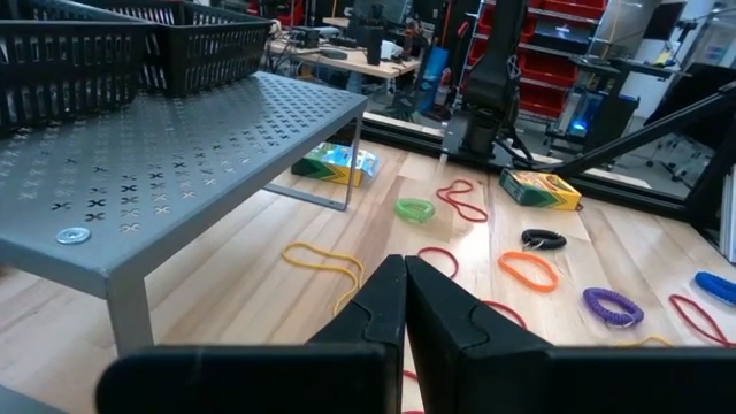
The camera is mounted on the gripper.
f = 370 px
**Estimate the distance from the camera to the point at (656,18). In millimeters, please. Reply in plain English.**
3110 mm or so.

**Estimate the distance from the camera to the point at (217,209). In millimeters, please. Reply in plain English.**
172 mm or so.

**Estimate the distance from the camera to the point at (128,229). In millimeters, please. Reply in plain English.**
138 mm or so.

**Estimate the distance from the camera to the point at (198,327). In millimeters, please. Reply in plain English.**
271 mm or so.

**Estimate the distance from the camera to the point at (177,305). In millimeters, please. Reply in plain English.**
284 mm or so.

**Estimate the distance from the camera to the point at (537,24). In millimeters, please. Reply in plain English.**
3576 mm or so.

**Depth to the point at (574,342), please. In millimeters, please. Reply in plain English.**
It's about 321 mm away.

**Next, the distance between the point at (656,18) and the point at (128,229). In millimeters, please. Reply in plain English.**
Around 4207 mm.

